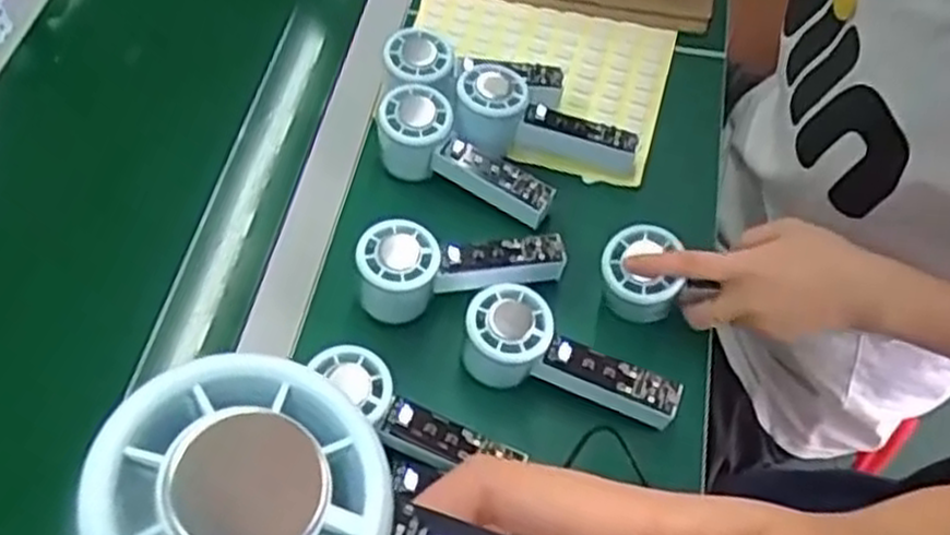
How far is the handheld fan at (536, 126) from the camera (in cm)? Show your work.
Endpoints: (454, 111), (638, 138)
Actual span ≈ 14.9 cm
Span in the image = √((638 - 454)² + (138 - 111)²) = 186 px
Focal length ≈ 840 px
Distance = focal length · actual span / span in the image = 840 · 14.9 / 186 = 67.3 cm
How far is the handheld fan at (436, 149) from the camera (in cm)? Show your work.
Endpoints: (375, 122), (555, 188)
Actual span ≈ 14.8 cm
Span in the image = √((555 - 375)² + (188 - 122)²) = 192 px
Distance = focal length · actual span / span in the image = 840 · 14.8 / 192 = 64.8 cm
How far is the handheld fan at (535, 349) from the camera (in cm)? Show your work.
Endpoints: (465, 328), (682, 384)
Actual span ≈ 15.2 cm
Span in the image = √((682 - 465)² + (384 - 328)²) = 224 px
Distance = focal length · actual span / span in the image = 840 · 15.2 / 224 = 57.0 cm
